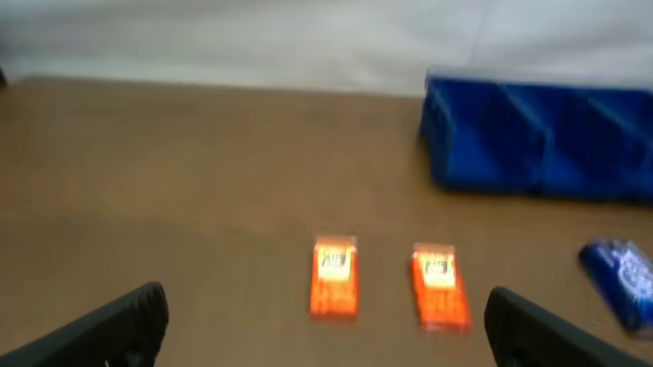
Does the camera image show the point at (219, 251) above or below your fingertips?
Above.
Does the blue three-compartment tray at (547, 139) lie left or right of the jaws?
Right.
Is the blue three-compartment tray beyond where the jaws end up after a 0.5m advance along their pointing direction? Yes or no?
No.
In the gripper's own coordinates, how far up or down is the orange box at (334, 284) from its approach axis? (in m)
Down 0.12m.
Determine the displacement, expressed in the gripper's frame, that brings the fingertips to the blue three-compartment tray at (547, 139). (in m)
Right 0.21m, then down 0.03m, then forward 0.26m.
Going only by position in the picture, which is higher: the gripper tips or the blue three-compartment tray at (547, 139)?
The blue three-compartment tray at (547, 139).
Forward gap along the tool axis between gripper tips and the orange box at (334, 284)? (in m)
0.13m.
